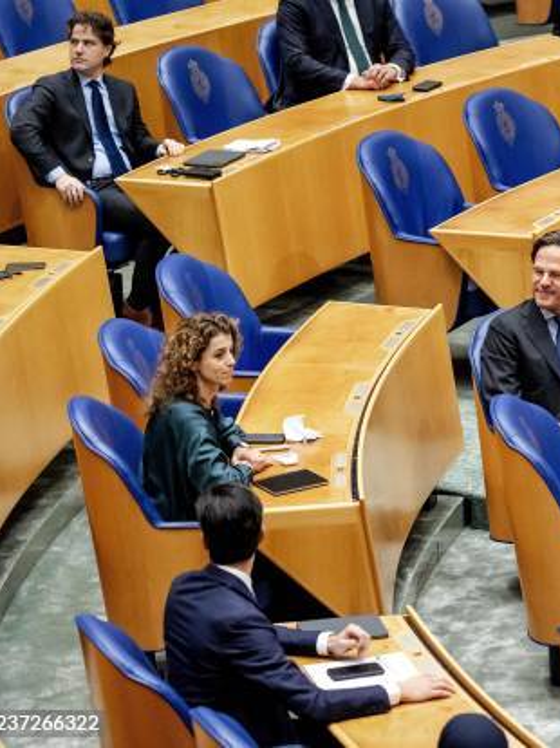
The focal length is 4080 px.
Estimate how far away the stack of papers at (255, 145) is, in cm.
1552.0
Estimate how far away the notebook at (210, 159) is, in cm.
1515.6
